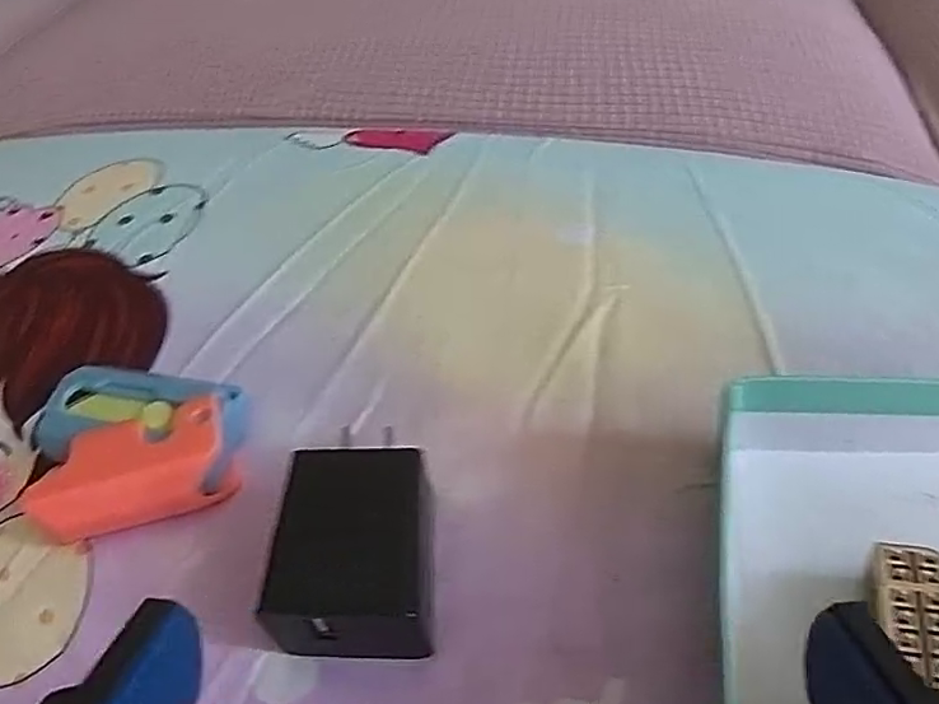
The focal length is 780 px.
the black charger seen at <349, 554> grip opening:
1.6 inches
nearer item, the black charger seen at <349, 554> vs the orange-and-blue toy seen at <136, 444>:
the black charger
